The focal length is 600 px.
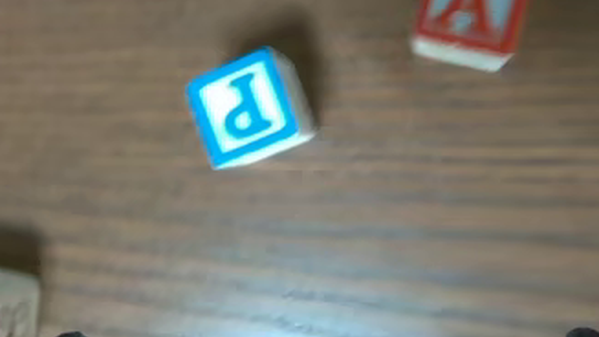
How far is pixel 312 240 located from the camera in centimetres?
21.7

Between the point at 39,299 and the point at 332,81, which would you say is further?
the point at 39,299

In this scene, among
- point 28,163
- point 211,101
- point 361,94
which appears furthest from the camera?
point 28,163

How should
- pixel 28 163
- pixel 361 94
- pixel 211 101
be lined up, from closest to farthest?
pixel 211 101, pixel 361 94, pixel 28 163

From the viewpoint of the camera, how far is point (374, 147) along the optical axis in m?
0.21

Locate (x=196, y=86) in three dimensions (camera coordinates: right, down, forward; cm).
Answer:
(-3.3, -2.6, 19.2)

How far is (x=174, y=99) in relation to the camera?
0.742ft

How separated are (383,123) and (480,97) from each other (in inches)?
1.35

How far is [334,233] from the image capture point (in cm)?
21.5

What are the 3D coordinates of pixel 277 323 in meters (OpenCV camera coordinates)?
(-0.008, 0.057, 0.221)

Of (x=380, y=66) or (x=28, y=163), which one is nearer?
(x=380, y=66)

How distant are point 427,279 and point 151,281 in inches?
4.12

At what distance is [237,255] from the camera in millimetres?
223

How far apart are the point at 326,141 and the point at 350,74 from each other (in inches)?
1.01

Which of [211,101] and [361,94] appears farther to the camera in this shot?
[361,94]

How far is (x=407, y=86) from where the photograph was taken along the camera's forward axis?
0.680ft

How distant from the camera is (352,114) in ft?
0.69

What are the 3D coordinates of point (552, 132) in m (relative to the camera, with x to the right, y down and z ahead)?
(0.085, -0.012, 0.197)

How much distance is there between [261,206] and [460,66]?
8.7cm

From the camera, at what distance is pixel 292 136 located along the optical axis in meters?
0.19

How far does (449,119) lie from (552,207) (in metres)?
0.04

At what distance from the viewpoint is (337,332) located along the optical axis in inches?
8.50
